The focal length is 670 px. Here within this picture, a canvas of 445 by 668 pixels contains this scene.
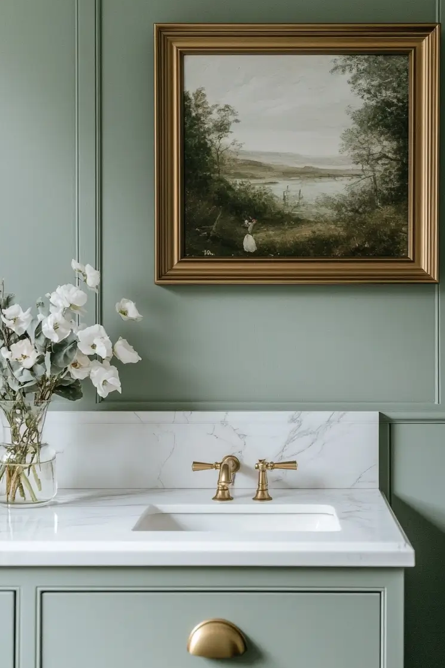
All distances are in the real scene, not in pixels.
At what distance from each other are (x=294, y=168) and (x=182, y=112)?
0.33 metres

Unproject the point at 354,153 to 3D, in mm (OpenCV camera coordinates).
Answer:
(344, -472, 1744)

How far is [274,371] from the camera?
5.82ft

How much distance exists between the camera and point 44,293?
5.85ft

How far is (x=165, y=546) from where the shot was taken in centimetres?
129

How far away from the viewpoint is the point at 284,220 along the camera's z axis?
5.76 ft

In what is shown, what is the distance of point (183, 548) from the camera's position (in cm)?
128

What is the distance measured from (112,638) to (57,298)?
74 cm

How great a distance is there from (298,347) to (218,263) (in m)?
0.30

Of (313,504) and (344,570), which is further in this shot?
(313,504)

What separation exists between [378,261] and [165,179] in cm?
59

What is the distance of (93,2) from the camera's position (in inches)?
68.6

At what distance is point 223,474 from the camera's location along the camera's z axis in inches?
64.7

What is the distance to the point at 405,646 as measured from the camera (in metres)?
1.76

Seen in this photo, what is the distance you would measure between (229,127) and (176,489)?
0.95 metres

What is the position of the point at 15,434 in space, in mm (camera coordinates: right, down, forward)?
(-476, 232, 1570)

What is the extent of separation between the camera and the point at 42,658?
131 cm

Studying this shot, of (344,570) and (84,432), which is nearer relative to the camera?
(344,570)

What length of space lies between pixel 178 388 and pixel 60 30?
0.99 m

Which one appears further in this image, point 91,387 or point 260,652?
point 91,387

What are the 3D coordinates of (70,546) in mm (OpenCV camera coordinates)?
(-288, 402, 1294)
